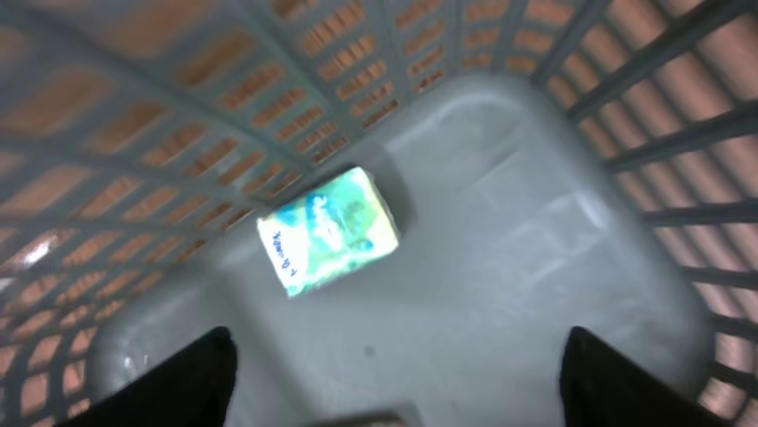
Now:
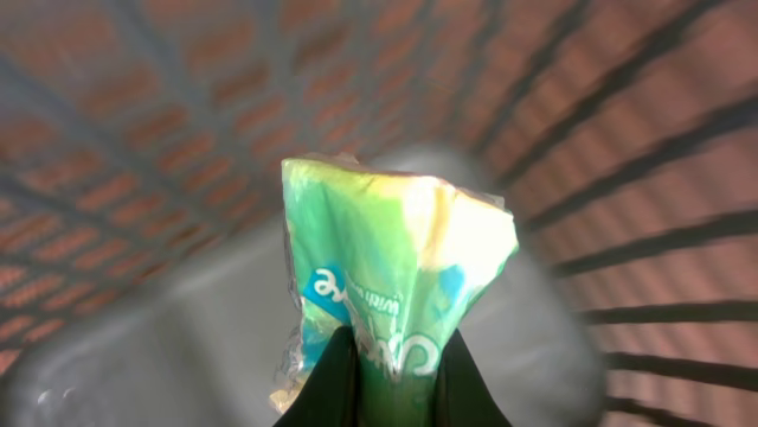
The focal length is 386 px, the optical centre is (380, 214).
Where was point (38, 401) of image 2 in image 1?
[124, 364]
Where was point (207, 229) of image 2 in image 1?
[236, 205]
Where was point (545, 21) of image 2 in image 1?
out of view
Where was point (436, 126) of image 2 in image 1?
[486, 53]
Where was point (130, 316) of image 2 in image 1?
[184, 289]
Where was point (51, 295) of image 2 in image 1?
[102, 286]
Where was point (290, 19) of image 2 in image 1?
out of view
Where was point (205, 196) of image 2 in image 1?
[222, 178]
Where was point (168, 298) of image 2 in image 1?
[216, 270]
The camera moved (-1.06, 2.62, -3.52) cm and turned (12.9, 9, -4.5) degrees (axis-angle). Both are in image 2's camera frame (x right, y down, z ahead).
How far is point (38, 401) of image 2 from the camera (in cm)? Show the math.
Same point in image 1: (124, 364)
Lens distortion: small
Without the rotation = (124, 364) rotated by (-12.9, -9, 4.5) degrees = (-37, 478)
Parallax in y = 478 - 401 = 77 px
Pixels from centre = 478 - 214 = 264 px
Depth = (focal length * move down - pixels from centre * move ahead) / parallax = (386 * 2.62 - 264 * (-3.52)) / 77 = (1011.32 - (-929.28)) / 77 = 1940.6 / 77 = 25.2 cm
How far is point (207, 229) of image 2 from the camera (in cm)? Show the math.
Same point in image 1: (236, 205)
Lens distortion: small
Without the rotation = (236, 205) rotated by (-12.9, -9, 4.5) degrees = (156, 281)
Parallax in y = 281 - 229 = 52 px
Pixels from centre = 281 - 214 = 67 px
Depth = (focal length * move down - pixels from centre * move ahead) / parallax = (386 * 2.62 - 67 * (-3.52)) / 52 = (1011.32 - (-235.84)) / 52 = 1247.16 / 52 = 24.0 cm
